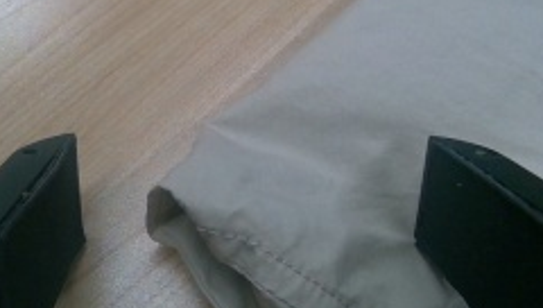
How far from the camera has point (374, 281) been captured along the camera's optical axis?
86 mm

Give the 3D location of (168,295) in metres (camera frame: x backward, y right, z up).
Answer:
(-0.097, -0.021, -0.028)

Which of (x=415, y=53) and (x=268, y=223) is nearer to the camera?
(x=268, y=223)

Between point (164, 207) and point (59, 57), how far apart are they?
0.055 metres

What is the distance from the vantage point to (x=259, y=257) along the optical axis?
84 millimetres

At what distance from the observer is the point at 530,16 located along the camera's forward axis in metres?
0.139

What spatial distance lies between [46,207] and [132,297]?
0.102ft

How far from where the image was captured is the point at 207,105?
0.391 ft

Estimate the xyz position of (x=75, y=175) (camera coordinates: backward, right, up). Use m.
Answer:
(-0.086, -0.036, -0.004)

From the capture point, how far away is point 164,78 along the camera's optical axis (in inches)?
4.78

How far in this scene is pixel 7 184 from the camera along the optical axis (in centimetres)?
7.0

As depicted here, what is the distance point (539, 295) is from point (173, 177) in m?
0.058

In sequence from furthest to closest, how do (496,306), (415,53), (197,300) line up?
(415,53), (197,300), (496,306)

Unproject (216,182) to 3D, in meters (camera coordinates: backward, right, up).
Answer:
(-0.093, -0.011, -0.005)

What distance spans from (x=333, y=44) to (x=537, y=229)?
74mm

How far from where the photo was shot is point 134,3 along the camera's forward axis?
13.2cm

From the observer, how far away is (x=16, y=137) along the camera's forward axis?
10.8 centimetres

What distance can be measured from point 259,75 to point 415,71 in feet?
0.121

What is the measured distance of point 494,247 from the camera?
2.93 inches

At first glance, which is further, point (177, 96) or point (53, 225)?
point (177, 96)

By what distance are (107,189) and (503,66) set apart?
0.094 m

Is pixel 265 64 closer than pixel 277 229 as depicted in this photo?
No

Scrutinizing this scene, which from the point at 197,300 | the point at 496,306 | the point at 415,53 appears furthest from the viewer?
the point at 415,53
